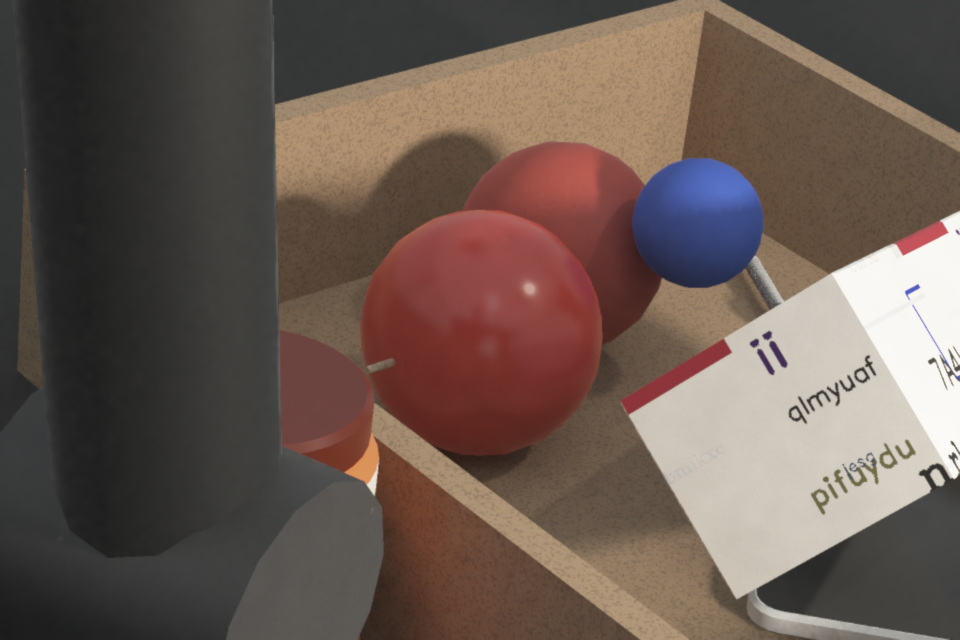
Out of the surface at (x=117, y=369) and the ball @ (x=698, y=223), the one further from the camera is the ball @ (x=698, y=223).
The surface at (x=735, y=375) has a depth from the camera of 84.3 cm.
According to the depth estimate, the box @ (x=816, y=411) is 83.5 cm from the camera.
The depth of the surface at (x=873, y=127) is 107.5 cm.
